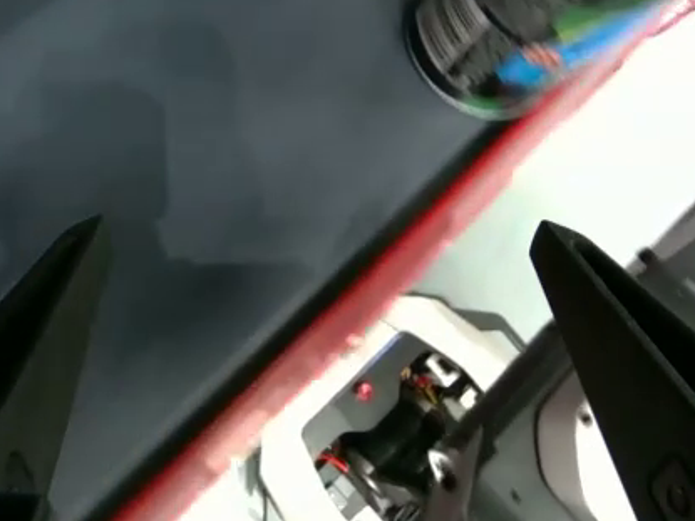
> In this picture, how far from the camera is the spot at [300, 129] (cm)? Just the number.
20.1
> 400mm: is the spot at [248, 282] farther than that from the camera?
no
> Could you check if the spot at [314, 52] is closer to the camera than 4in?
no
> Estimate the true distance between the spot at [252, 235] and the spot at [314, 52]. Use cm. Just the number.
7.5
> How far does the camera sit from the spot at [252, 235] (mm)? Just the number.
190
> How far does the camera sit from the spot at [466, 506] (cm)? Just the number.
31.9
